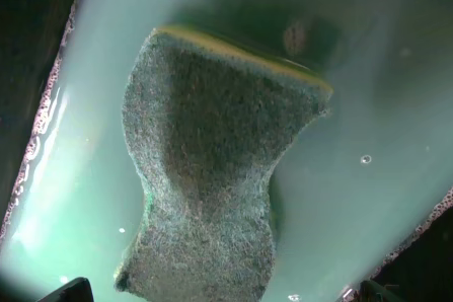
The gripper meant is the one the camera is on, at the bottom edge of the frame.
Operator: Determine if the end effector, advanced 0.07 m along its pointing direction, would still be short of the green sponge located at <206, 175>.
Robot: no
